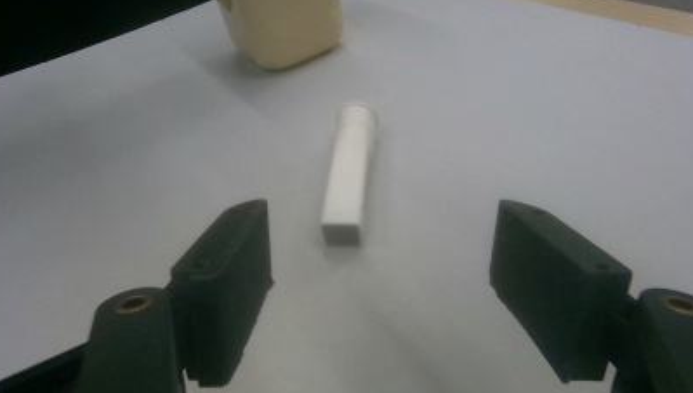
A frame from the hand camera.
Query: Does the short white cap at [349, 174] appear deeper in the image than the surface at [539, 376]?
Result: yes
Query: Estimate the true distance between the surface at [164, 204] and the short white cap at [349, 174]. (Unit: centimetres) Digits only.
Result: 11.5
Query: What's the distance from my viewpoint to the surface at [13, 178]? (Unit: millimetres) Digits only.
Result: 257
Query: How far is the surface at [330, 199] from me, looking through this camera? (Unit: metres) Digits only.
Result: 0.181
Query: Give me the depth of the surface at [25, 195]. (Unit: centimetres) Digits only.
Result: 24.4
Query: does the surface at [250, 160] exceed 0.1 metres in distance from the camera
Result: yes
